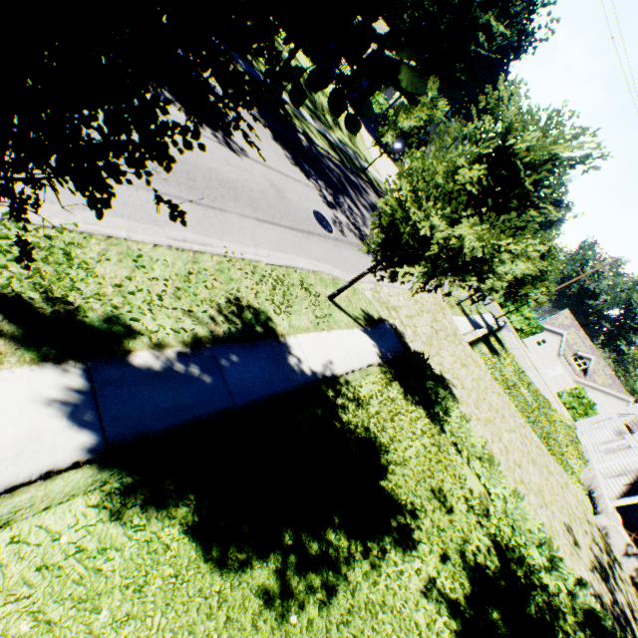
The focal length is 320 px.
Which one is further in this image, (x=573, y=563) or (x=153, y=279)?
(x=573, y=563)

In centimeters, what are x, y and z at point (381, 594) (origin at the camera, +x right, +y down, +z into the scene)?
(94, 415, 480)

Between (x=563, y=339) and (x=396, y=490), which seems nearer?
(x=396, y=490)

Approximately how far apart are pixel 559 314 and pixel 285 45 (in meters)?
67.6

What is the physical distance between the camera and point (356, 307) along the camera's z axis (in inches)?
399

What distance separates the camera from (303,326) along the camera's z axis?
24.4 feet

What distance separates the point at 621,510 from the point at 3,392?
30.8m

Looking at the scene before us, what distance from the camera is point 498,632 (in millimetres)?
5879

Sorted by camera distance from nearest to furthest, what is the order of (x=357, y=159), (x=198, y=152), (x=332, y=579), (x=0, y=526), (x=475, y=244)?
(x=0, y=526), (x=332, y=579), (x=475, y=244), (x=198, y=152), (x=357, y=159)

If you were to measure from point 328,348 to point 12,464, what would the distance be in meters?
5.75

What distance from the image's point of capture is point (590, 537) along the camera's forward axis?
1368cm

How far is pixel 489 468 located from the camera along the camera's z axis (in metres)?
9.45

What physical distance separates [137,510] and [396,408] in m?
6.46

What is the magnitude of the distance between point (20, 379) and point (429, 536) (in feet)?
23.2

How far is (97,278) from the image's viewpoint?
4355mm

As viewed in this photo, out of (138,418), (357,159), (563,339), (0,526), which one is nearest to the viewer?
(0,526)

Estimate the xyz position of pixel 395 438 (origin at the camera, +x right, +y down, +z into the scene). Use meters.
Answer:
(1.82, 2.84, 7.60)

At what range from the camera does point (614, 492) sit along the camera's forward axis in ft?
67.9

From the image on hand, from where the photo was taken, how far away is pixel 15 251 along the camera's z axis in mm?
3787

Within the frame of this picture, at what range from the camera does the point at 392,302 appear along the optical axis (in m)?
13.1

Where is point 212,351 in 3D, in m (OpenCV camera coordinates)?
(-1.72, 0.53, 5.18)

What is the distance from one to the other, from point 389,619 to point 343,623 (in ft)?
3.00
